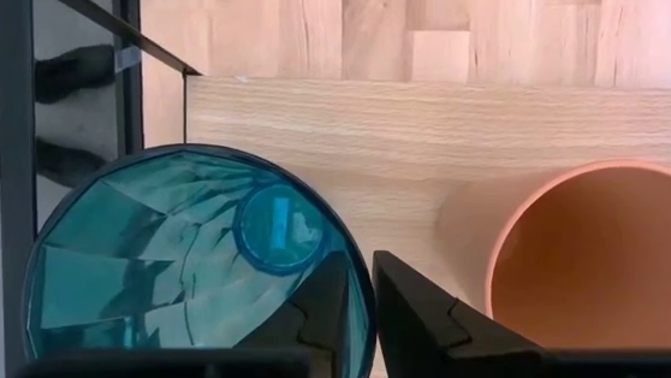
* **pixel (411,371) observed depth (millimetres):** 74
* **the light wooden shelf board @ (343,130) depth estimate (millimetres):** 248
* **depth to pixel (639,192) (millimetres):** 140
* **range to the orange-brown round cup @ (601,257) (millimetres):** 186
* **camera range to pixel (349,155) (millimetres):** 249
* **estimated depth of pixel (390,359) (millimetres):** 87
